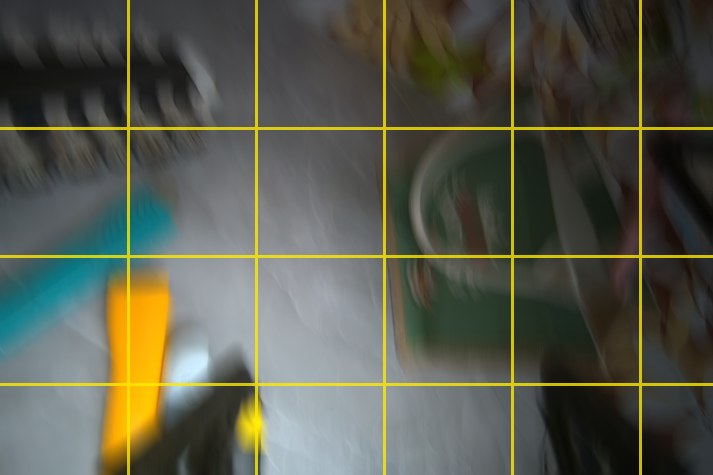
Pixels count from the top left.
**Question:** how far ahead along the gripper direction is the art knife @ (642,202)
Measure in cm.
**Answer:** Roughly 13 cm.

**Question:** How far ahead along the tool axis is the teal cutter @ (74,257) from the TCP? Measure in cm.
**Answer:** 10 cm or so.

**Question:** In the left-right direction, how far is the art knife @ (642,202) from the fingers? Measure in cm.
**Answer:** Roughly 18 cm to the right.

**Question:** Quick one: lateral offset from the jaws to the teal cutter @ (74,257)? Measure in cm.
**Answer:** Roughly 22 cm to the left for the teal cutter @ (74,257).

